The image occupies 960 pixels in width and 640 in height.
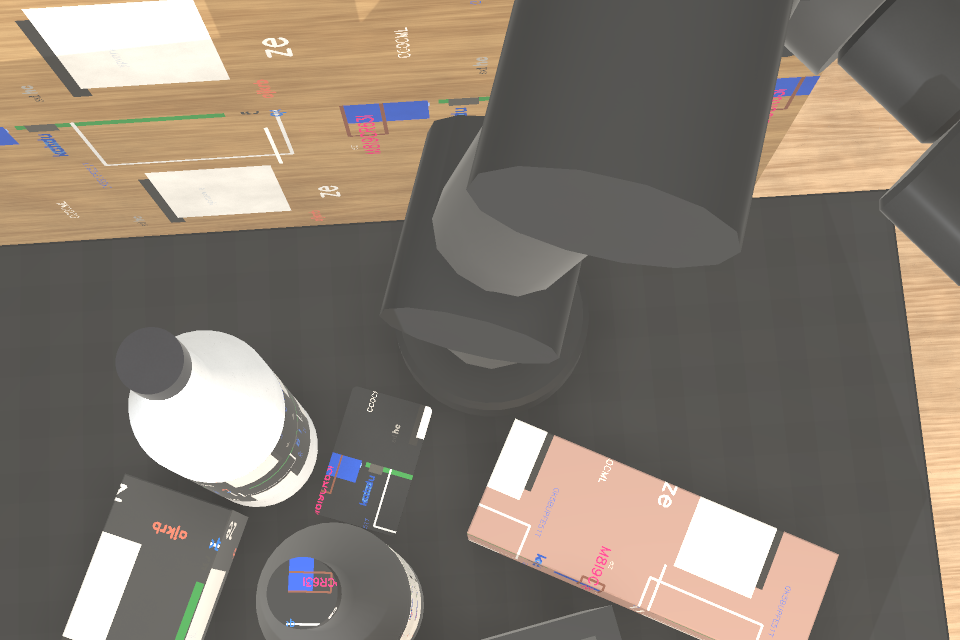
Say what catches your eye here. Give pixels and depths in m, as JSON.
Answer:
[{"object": "box", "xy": [648, 543], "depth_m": 0.826}]

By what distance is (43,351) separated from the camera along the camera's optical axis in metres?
0.93

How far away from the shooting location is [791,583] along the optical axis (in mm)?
820

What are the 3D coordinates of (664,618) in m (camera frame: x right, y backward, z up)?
(0.108, -0.827, -0.175)

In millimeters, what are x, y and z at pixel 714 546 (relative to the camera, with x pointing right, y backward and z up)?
(137, -825, -132)

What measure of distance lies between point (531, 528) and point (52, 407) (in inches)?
12.87

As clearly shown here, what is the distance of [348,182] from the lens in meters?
1.33

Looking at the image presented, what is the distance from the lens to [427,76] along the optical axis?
109.4 cm

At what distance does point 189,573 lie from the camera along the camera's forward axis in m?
0.84

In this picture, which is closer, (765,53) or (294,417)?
(765,53)

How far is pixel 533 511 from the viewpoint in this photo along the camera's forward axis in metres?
0.83

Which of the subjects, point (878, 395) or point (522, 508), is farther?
point (878, 395)

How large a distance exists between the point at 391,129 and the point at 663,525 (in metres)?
0.50

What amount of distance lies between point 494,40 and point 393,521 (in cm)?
36.6

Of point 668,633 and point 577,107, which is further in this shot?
point 668,633

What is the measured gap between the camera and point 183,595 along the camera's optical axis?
2.735ft

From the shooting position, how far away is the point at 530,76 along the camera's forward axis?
454 mm
